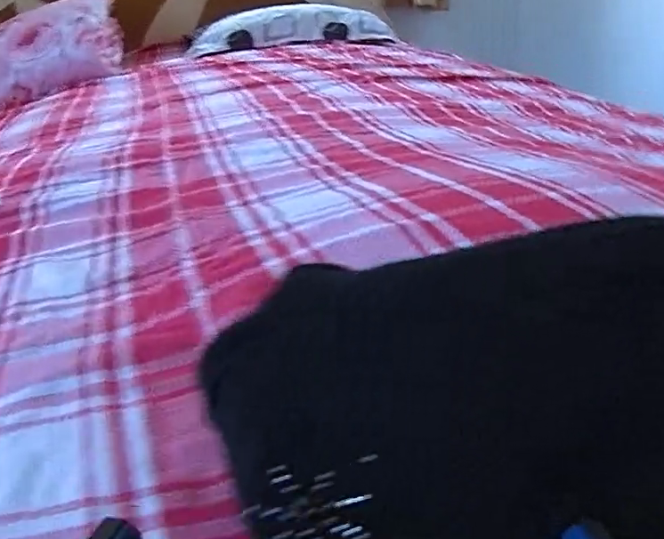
> What's the depth of the spot at pixel [180, 354] in this frame?
1) 22.4 cm 2) 32.9 cm
1
> Could you figure out which of the spot at pixel [471, 139] and the spot at pixel [588, 52] is farther away?
1) the spot at pixel [471, 139] 2) the spot at pixel [588, 52]
2
> What depth would a depth sensor at the camera report for the spot at pixel [514, 431]?
1) 13.0 cm 2) 26.0 cm
1
> Is the spot at pixel [180, 489] more distant from the camera than 38 cm?
1) No 2) Yes
1
> Tell which is farther away: the spot at pixel [3, 415] or the spot at pixel [624, 100].
1) the spot at pixel [624, 100] 2) the spot at pixel [3, 415]
1
> Quick check: how far is the spot at pixel [3, 415] from the spot at pixel [180, 489]?
1) 9.5 cm 2) 14.8 cm
1
> Next, the distance between the spot at pixel [588, 52] and the spot at pixel [471, 139].
1) 345.5 cm 2) 168.7 cm
2
